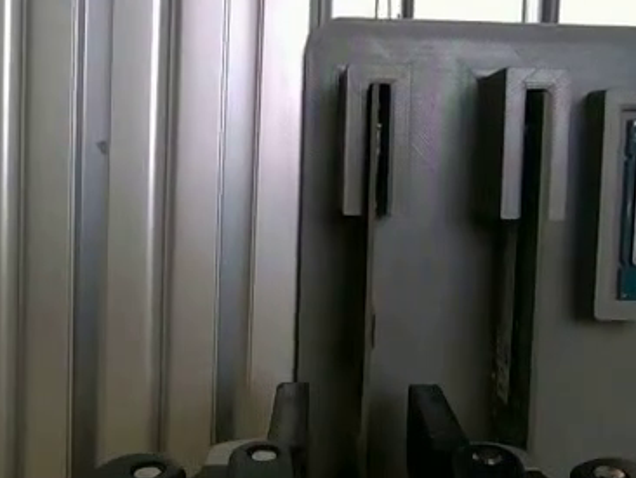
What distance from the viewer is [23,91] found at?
183mm

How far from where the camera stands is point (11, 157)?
0.184 metres

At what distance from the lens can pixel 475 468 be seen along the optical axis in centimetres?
10.5

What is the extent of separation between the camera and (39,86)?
0.599 ft

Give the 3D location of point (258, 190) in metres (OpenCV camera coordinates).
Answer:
(-0.016, -0.013, 0.186)

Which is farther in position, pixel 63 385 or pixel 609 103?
pixel 63 385

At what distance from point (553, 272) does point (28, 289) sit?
5.61 inches

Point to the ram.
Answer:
[371, 289]

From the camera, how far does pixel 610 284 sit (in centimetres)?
17.4

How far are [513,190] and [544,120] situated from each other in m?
0.017

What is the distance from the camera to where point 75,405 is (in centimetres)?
19.1

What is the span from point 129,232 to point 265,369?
0.053m

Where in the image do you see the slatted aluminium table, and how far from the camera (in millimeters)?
(13,221), 186 millimeters

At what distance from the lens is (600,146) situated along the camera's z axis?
0.172 m

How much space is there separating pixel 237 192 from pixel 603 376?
111 millimetres

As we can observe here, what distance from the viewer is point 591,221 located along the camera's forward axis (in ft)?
0.590

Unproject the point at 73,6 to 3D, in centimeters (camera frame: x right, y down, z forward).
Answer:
(-6.6, -6.3, 18.1)
